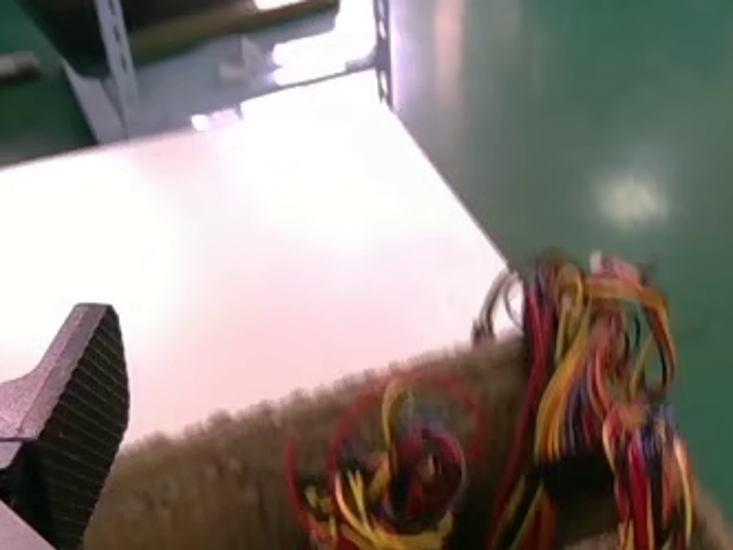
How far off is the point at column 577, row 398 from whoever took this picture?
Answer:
around 15.9 inches
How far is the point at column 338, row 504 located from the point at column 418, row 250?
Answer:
around 23.0 inches
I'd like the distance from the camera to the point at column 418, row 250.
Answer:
around 36.6 inches
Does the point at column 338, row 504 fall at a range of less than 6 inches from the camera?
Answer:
no
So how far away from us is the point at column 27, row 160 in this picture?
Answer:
around 91.4 inches
